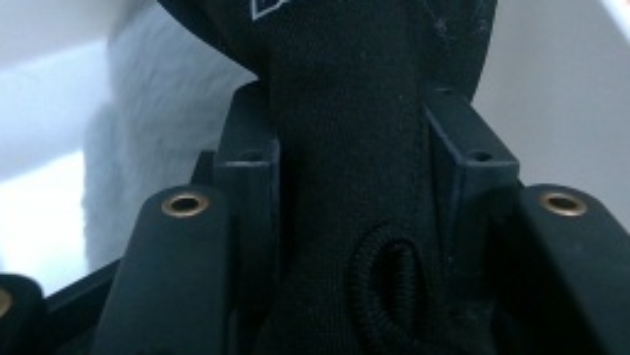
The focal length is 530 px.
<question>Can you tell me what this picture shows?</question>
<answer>A close-up of a black gripper with a piece of black fabric with a stitched loop between its jaws, against a pale background.</answer>
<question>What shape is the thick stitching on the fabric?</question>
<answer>The stitching forms an elongated oval loop, like the edge of a buttonhole.</answer>
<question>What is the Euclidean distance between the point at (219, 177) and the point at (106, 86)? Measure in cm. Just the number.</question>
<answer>20.2</answer>
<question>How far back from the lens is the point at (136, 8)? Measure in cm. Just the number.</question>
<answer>25.5</answer>
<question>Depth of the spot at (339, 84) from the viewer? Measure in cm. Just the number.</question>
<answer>8.9</answer>
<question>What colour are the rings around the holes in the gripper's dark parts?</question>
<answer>Brassy gold or copper</answer>
